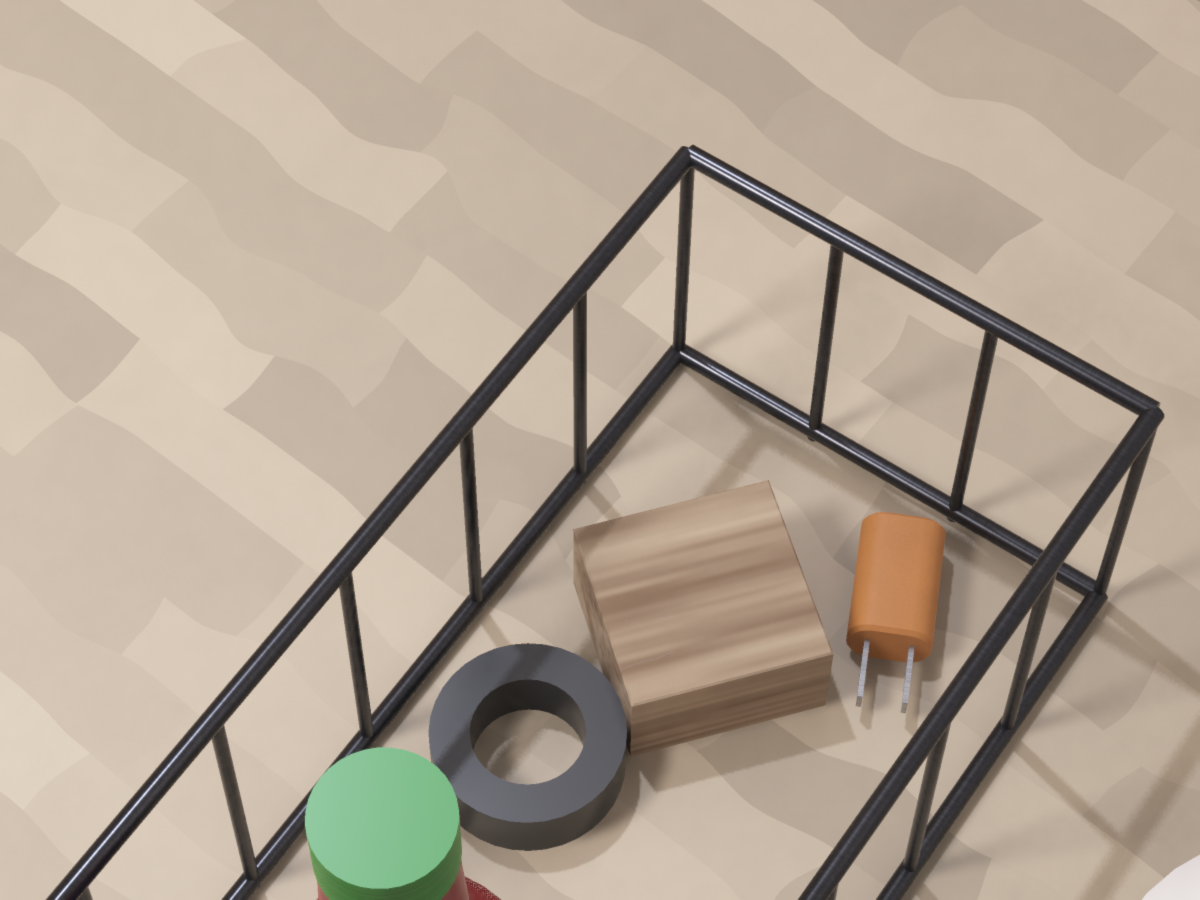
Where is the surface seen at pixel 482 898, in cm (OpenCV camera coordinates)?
(-2.5, 9.7, 65.2)

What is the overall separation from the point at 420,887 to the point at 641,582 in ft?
0.866

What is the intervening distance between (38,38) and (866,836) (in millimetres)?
422

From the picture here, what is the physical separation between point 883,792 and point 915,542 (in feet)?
0.488

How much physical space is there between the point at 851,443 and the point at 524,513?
0.325ft

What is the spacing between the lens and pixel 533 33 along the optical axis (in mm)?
983

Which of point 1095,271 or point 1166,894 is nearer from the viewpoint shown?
point 1166,894

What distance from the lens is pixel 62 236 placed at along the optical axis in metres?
0.941

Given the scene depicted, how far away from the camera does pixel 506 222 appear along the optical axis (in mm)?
944

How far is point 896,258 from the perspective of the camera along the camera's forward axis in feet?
2.656

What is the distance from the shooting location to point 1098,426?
2.975 feet

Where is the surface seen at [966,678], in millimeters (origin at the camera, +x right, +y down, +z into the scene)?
(90, 56, 744)

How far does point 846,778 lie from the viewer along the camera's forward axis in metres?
0.847

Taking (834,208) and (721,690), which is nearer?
(721,690)

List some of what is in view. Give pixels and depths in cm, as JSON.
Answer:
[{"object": "charger", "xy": [895, 592], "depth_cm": 85.6}]

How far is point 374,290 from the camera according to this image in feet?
3.054

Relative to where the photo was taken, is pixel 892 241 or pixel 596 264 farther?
pixel 892 241

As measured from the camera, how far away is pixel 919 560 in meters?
0.861
